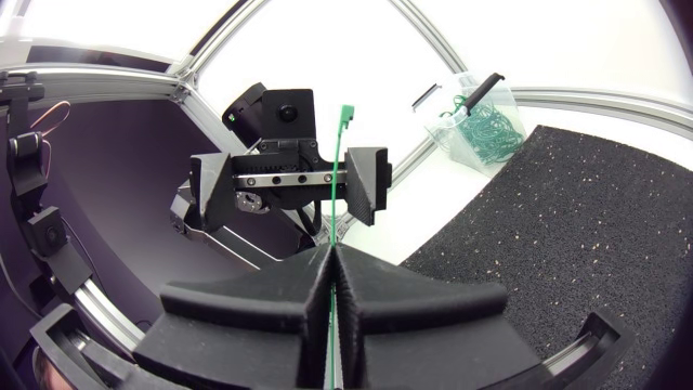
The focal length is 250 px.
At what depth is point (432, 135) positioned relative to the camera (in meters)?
0.611

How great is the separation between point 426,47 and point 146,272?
168.1cm

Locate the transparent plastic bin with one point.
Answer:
(482, 117)

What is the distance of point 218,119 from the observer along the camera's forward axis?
72.0cm

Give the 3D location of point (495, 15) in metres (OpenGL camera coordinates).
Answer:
(0.378, 0.398, -0.392)

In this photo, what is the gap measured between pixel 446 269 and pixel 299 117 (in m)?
0.340

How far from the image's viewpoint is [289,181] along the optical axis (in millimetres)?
192

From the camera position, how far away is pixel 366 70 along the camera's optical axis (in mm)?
732

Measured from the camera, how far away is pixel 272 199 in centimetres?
20.8

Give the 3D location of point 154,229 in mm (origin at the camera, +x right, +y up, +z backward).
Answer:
(-1124, -287, -1199)

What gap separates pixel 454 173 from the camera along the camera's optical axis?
579 millimetres

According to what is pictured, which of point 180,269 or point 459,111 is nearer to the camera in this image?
point 459,111

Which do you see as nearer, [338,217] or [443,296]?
[443,296]

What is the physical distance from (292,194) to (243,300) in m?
0.169

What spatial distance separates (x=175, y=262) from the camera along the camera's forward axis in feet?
3.956

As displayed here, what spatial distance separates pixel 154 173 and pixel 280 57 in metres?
1.383

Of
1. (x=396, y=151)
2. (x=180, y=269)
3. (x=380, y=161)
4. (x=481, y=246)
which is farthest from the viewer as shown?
(x=180, y=269)

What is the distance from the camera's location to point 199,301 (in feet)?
0.118
